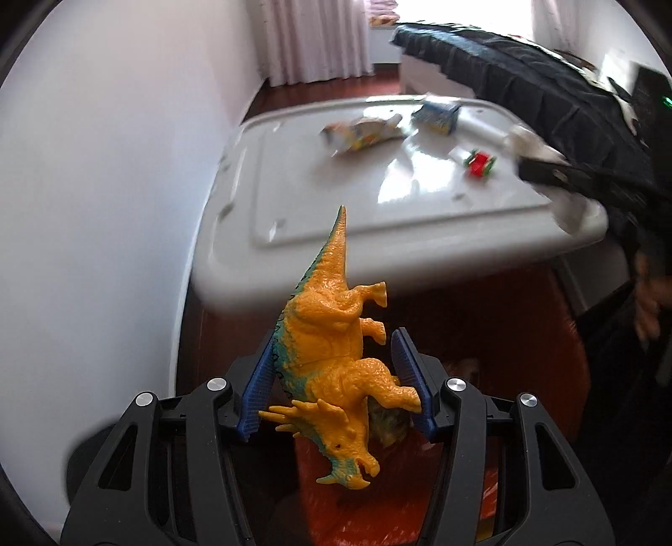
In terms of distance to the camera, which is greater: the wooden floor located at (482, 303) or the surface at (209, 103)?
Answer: The more distant is the surface at (209, 103).
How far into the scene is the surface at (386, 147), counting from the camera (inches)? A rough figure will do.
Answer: About 14 in from the camera.
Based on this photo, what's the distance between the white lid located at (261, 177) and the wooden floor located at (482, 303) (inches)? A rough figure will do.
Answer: Around 14 in.
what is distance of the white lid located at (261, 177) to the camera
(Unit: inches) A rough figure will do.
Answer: Somewhere near 13 in.
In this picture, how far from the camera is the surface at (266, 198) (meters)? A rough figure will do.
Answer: The surface at (266, 198) sits about 0.31 m away.
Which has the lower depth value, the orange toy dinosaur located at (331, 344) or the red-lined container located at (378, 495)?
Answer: Pretty sure it's the orange toy dinosaur.
